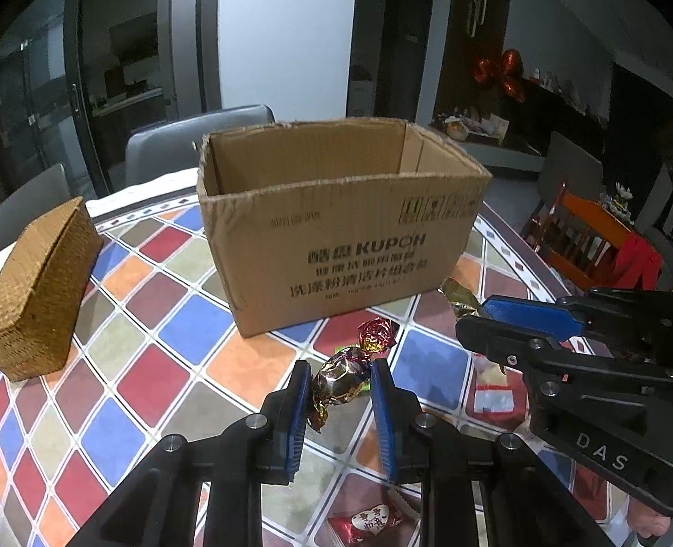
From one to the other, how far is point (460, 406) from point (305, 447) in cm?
13.8

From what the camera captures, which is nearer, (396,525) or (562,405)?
(562,405)

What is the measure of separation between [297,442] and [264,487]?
137mm

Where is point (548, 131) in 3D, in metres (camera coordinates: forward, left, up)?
(2.240, -2.359, 1.665)

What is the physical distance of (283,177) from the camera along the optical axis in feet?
0.988

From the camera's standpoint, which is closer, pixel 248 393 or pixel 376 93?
pixel 248 393

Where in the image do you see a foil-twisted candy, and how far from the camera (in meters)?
(339, 381), 0.110 meters

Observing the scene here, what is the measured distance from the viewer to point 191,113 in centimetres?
111.4

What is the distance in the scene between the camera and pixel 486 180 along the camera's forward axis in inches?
8.11

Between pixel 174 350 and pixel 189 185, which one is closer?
pixel 174 350

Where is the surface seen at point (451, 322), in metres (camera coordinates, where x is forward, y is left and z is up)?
(0.280, -0.122, -0.051)

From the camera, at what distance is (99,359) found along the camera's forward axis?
0.711ft

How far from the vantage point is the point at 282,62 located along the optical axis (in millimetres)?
978

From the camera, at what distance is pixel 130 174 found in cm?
49.5

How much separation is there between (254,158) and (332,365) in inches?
9.39

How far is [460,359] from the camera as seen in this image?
248mm

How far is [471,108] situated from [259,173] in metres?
2.625

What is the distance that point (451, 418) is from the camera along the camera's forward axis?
205mm

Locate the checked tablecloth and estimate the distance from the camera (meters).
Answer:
(168, 333), 0.251 meters
